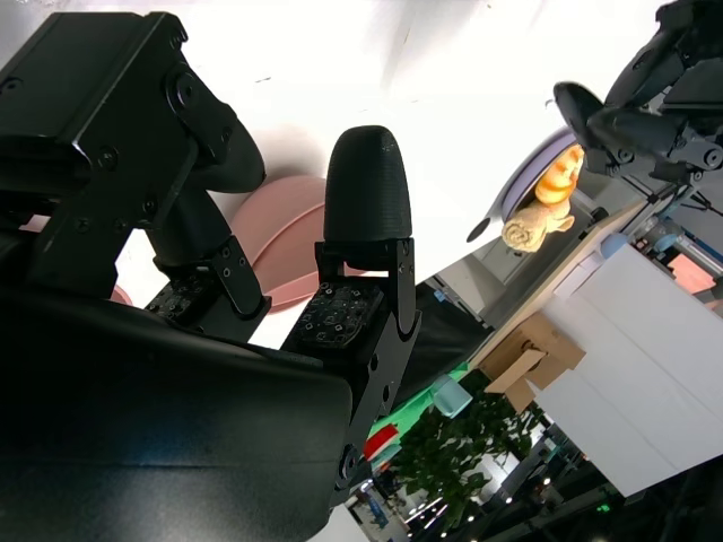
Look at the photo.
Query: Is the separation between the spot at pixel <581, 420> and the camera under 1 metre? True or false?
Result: False
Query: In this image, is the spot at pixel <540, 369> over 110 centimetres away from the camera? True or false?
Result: True
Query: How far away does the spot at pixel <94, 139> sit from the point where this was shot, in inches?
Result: Around 2.5 inches
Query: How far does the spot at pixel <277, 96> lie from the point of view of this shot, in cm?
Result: Around 27.4 centimetres
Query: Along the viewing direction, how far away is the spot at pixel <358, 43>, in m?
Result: Around 0.287 metres
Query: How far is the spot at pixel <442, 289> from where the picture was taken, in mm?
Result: Around 1305 millimetres
